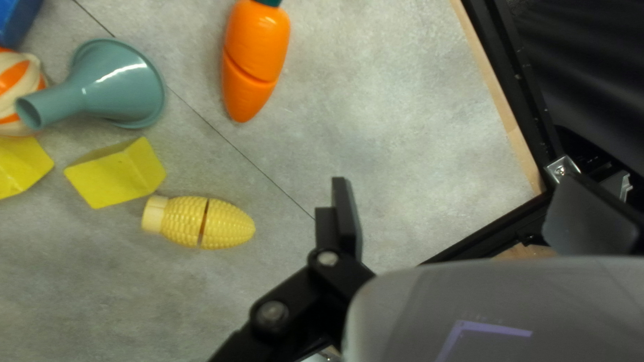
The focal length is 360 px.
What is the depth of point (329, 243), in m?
0.12
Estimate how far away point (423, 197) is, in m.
0.30
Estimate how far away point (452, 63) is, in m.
0.24
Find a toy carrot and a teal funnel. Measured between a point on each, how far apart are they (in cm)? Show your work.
Toy carrot: pixel (258, 30), depth ≈ 18.5 cm
Teal funnel: pixel (112, 88), depth ≈ 19.7 cm
Offset across the image ≈ 8.6 cm
Depth offset = 19.7 - 18.5 = 1.2 cm
Total distance = √(offset across the image² + depth offset²) = √(8.6² + 1.2²) = 8.7 cm
